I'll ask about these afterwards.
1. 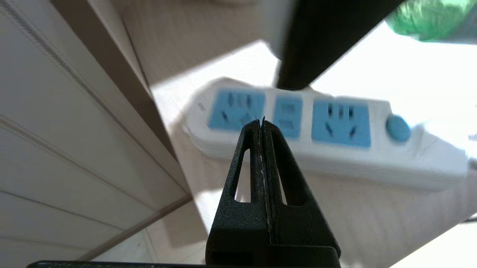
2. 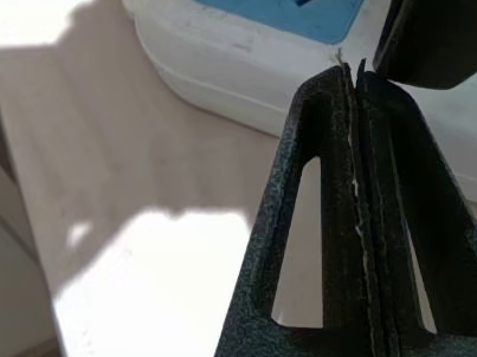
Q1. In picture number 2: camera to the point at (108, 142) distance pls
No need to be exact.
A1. 8 in.

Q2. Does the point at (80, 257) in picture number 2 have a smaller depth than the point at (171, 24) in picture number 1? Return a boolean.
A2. True

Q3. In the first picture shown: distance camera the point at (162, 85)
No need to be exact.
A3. 9 in.

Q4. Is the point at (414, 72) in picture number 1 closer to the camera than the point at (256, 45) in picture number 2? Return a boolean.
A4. False

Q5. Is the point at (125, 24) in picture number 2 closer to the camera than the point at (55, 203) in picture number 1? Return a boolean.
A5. True

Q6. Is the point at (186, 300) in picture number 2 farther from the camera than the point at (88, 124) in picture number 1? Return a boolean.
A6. False

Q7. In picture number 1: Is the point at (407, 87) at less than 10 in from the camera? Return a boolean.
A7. True

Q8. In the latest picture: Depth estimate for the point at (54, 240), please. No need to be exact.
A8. 7 in.

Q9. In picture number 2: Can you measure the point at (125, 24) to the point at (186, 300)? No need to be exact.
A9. 3 in.

